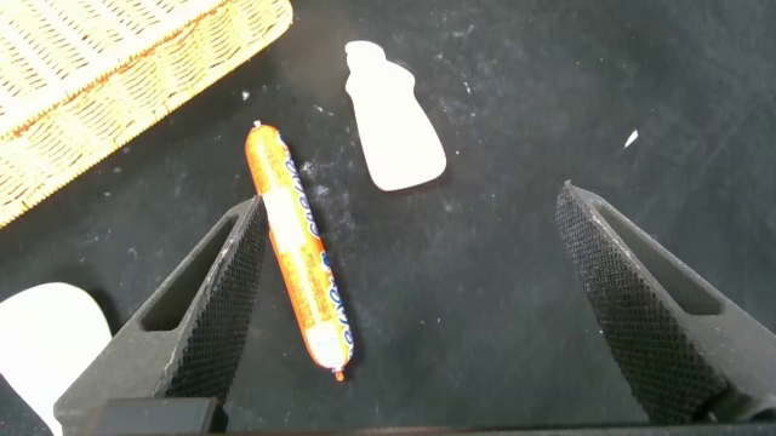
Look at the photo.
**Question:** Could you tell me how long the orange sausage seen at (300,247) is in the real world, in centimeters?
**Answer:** 17.5 centimeters

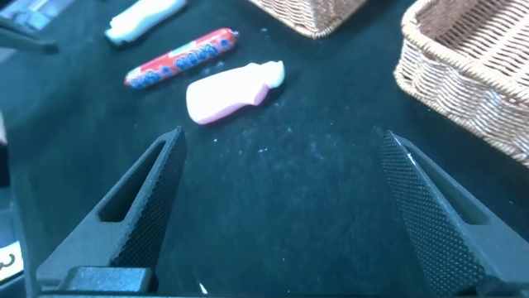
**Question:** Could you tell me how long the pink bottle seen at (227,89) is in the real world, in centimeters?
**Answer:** 12.1 centimeters

